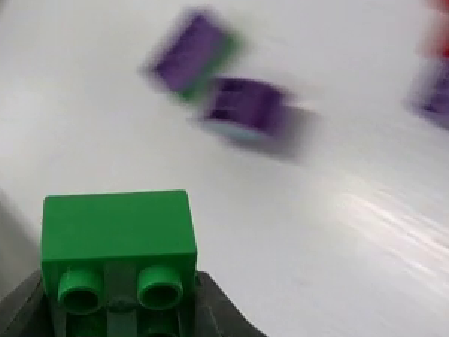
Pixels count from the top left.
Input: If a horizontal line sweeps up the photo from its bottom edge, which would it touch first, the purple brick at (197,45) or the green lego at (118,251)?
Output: The green lego.
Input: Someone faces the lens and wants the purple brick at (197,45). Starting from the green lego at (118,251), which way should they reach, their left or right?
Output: Left.
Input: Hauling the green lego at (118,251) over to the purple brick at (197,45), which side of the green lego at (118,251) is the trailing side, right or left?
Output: Left.
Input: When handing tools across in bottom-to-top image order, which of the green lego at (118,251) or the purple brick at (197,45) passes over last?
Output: The purple brick.
